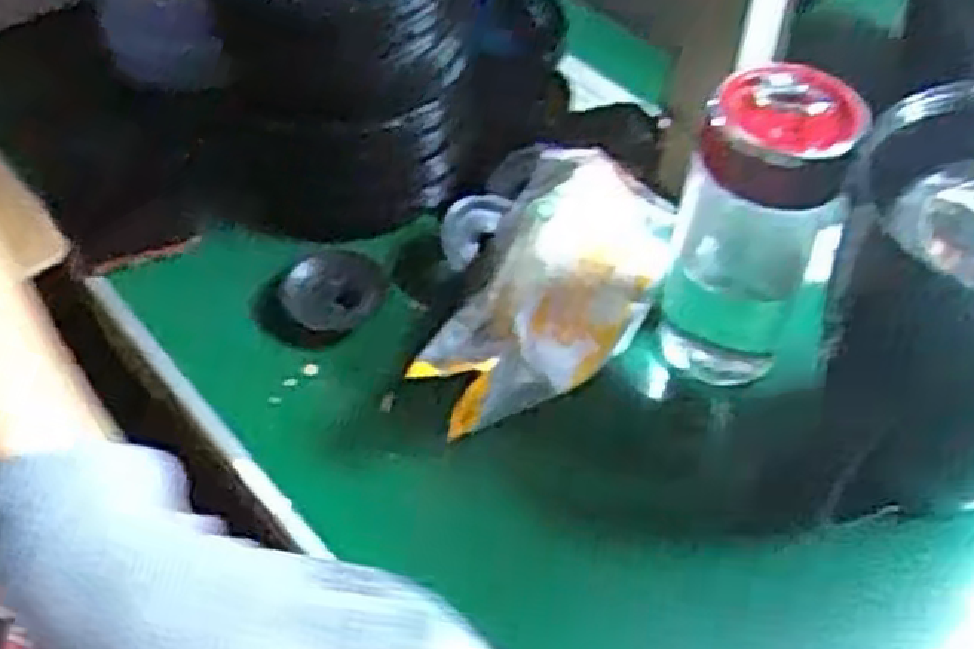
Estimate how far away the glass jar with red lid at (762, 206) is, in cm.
56.6
